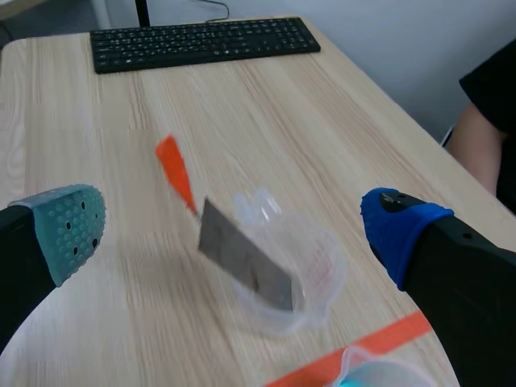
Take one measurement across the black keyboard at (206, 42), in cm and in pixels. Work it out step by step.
Real span ≈ 41.9 cm
Opposite edges: (92, 52), (311, 34)
Apparent span = sqrt((311 - 92)^2 + (52 - 34)^2) = 220 px
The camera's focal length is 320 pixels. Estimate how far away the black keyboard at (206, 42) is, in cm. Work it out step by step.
Depth = focal length * real span / apparent span = 320 * 41.9 / 220 = 60.9 cm
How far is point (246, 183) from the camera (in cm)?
40.7
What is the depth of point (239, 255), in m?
0.25
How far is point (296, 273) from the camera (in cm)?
33.6
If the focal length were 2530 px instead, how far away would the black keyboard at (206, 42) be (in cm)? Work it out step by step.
Depth = focal length * real span / apparent span = 2530 * 41.9 / 220 = 481.9 cm
